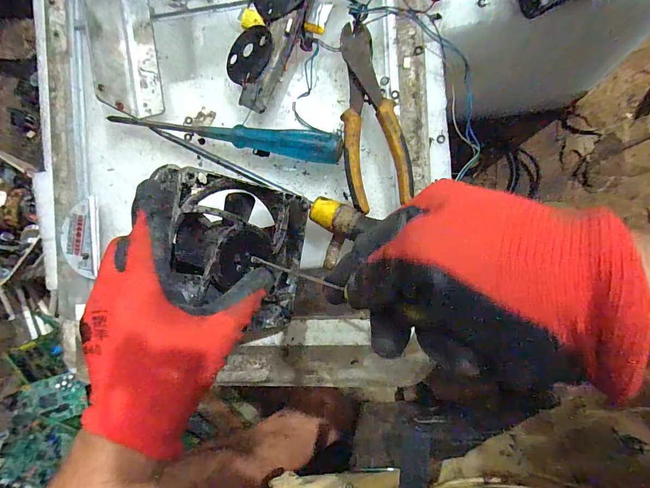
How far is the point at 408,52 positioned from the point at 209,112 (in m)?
0.204

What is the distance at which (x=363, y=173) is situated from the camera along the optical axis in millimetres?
320

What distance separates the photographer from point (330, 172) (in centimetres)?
32.2

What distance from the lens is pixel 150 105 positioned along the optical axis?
0.348 metres

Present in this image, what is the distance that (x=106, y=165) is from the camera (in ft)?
1.193

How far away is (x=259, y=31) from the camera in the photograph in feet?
1.040

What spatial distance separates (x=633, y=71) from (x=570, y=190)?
20.4 cm

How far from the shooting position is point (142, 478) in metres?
0.189

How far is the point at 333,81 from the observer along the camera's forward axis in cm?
32.1

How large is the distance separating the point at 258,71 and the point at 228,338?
0.240 metres

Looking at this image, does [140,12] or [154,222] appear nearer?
[154,222]

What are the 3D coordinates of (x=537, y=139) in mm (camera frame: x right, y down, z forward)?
(345, -169, 539)

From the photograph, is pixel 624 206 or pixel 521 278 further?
pixel 624 206

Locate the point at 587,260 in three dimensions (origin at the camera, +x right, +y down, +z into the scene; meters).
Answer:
(0.090, 0.006, 0.114)

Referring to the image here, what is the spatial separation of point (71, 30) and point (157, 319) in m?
0.370

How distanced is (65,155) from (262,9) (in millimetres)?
264

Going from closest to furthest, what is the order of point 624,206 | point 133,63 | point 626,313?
point 626,313
point 133,63
point 624,206

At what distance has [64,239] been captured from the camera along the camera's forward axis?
1.190 feet

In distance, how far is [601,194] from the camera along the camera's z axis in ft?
1.746

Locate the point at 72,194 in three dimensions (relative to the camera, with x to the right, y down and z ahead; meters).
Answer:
(-0.277, -0.055, 0.365)

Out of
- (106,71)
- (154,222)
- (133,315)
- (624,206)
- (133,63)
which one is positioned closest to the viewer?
(133,315)

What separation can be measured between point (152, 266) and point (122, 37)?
0.288 metres
